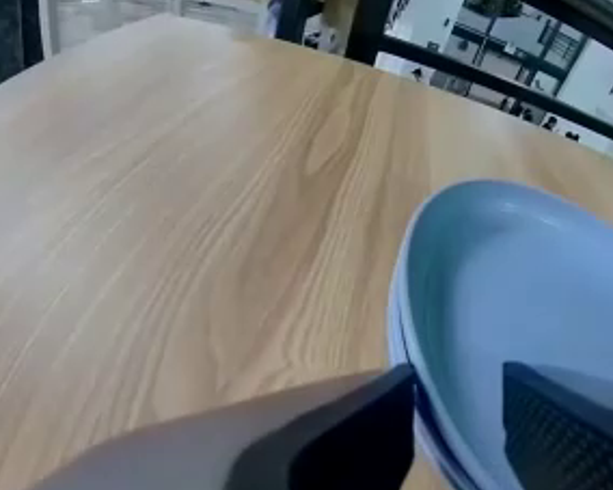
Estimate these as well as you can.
estimated depth of the spot at [199, 257]	19.6 cm
estimated depth of the spot at [545, 83]	503.7 cm
front-most of the spot at [562, 141], the spot at [488, 309]	The spot at [488, 309]
range to the spot at [225, 225]	21.4 cm
the spot at [495, 55] depth from viewpoint	515.5 cm
